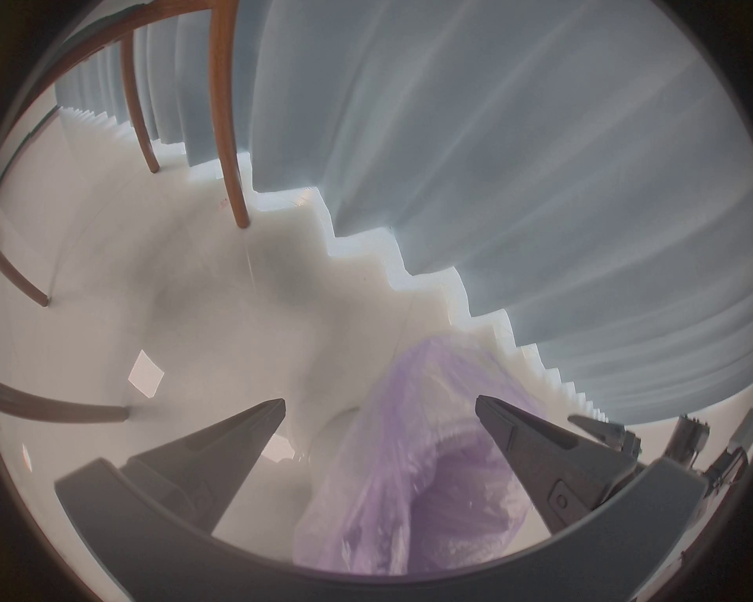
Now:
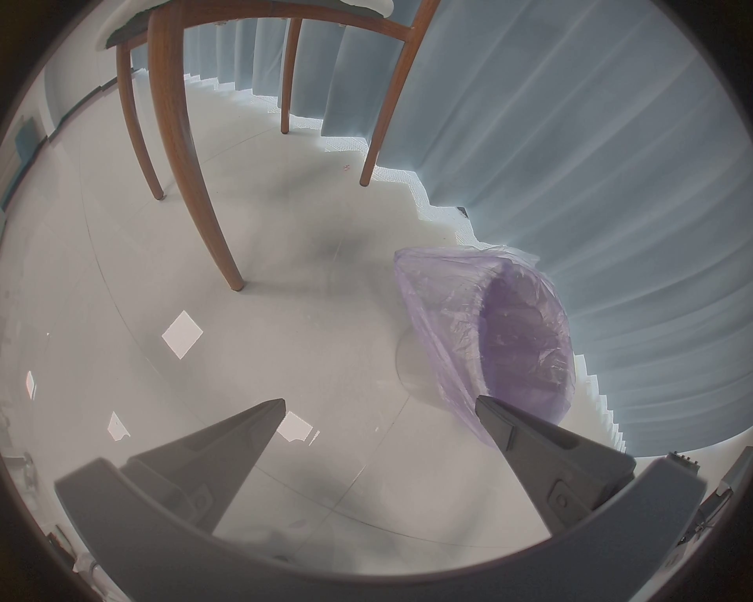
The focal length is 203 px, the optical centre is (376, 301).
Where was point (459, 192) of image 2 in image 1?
[375, 213]
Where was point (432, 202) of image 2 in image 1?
[338, 233]
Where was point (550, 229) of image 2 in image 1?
[512, 246]
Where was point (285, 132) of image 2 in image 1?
[155, 170]
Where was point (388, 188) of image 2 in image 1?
[280, 219]
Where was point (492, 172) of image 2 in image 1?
[420, 175]
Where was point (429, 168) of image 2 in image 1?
[329, 180]
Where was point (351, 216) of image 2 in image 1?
[224, 285]
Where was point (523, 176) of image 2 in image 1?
[467, 180]
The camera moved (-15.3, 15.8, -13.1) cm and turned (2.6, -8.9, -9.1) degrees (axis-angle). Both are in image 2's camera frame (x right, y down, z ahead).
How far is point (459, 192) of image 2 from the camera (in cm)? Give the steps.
In image 1: (375, 213)
Lens distortion: too large to triangulate
Estimated depth ≈ 50.8 cm
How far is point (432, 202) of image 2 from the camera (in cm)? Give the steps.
In image 1: (338, 233)
Lens distortion: too large to triangulate
Estimated depth ≈ 53.6 cm
